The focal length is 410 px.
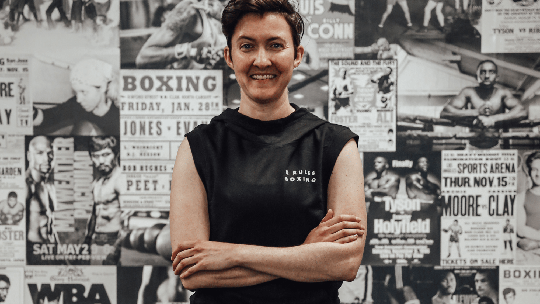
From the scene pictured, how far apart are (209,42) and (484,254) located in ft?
5.48

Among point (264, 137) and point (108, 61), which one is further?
point (108, 61)

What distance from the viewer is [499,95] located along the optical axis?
199 cm

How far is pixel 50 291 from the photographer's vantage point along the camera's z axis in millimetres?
1952

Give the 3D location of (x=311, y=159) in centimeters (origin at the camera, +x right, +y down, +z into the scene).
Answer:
(12, 2, 117)

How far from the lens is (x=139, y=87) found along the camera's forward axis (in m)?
1.95

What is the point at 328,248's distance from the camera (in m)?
1.12

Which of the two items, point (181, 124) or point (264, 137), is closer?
point (264, 137)

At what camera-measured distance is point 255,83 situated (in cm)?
116

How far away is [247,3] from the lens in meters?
1.14

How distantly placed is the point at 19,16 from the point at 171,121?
89 centimetres

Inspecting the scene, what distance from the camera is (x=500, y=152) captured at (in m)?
2.00

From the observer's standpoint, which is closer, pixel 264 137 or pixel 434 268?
pixel 264 137

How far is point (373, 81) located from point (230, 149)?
1.06 meters

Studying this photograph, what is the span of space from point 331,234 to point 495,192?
1.28 m

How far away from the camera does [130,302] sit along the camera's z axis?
1967 mm

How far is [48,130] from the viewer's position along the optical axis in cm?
195

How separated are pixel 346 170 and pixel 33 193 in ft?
5.18

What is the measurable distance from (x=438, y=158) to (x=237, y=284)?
1311 mm

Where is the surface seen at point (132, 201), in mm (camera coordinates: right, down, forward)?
(-665, 241, 1952)

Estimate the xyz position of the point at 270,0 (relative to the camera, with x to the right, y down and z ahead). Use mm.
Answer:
(1, -419, 1132)
